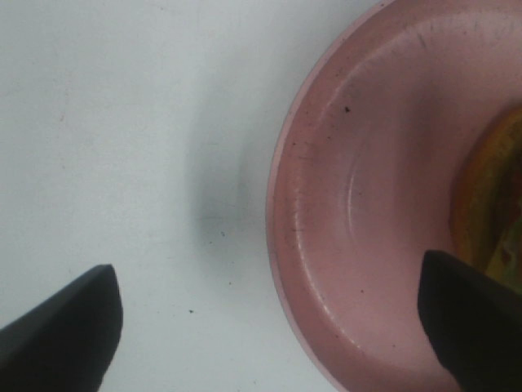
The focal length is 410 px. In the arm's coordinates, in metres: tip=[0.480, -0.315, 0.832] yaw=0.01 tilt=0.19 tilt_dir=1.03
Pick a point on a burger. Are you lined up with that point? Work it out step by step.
Burger: at (491, 196)
Going straight down, the gripper lands at: (241, 213)
Gap right in the picture: about 0.111 m
Gap up in the picture: about 0.013 m
Picture right, in the arm's axes = (cos(yaw), sin(yaw)) = (cos(0.01), sin(0.01)) = (1.000, 0.010)
Picture up, in the arm's axes = (-sin(yaw), cos(yaw)) = (-0.010, 1.000)
Move = gap right * picture right + gap up * picture up = 0.111 * (1.000, 0.010) + 0.013 * (-0.010, 1.000) = (0.111, 0.014) m
Goal = tip + move = (0.480, -0.315) + (0.111, 0.014) = (0.591, -0.301) m
Distance to move = sqrt(0.111^2 + 0.014^2) = 0.112 m
Lined up (within 0.02 m)? 0.112 >= 0.02, so no
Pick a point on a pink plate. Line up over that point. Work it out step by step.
Pink plate: at (367, 204)
Going straight down, the gripper lands at: (241, 213)
Gap right in the picture: about 0.058 m
Gap up in the picture: about 0.006 m
Picture right, in the arm's axes = (cos(yaw), sin(yaw)) = (cos(0.01), sin(0.01)) = (1.000, 0.010)
Picture up, in the arm's axes = (-sin(yaw), cos(yaw)) = (-0.010, 1.000)
Move = gap right * picture right + gap up * picture up = 0.058 * (1.000, 0.010) + 0.006 * (-0.010, 1.000) = (0.058, 0.007) m
Goal = tip + move = (0.480, -0.315) + (0.058, 0.007) = (0.538, -0.308) m
Distance to move = sqrt(0.058^2 + 0.007^2) = 0.058 m
Lined up before the move (within 0.02 m)? 0.058 >= 0.02, so no
